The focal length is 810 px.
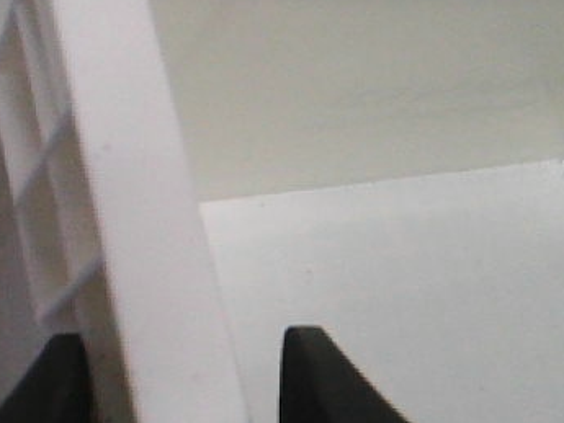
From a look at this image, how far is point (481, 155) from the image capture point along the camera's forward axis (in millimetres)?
440

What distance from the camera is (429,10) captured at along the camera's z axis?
0.868 feet

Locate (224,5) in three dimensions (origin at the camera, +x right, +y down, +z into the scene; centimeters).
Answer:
(-1.5, -5.5, 21.3)

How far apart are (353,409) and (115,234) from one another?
1.44 inches

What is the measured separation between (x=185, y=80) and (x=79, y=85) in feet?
0.451

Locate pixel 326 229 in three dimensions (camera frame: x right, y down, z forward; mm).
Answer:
(20, 8, 384)

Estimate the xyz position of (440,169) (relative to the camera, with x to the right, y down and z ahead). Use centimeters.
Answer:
(8.2, -2.2, 43.6)

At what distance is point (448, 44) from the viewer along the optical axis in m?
0.298

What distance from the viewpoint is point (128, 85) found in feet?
0.366

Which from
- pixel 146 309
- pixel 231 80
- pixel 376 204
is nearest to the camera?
pixel 146 309

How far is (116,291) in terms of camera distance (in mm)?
101

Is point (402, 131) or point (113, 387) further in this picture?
point (402, 131)

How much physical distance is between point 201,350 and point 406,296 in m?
0.289

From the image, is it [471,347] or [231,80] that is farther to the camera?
[471,347]

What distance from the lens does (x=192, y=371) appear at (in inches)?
4.22

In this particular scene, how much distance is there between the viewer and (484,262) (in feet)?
1.385

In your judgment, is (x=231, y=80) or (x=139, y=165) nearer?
(x=139, y=165)

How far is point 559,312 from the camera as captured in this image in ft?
1.434

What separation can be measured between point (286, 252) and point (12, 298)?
0.634 feet

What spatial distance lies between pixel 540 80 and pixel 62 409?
31.7 centimetres

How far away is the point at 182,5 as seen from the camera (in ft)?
0.669

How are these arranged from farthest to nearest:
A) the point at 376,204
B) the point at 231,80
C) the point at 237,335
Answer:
the point at 376,204 → the point at 237,335 → the point at 231,80

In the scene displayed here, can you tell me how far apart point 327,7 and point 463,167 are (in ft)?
0.761
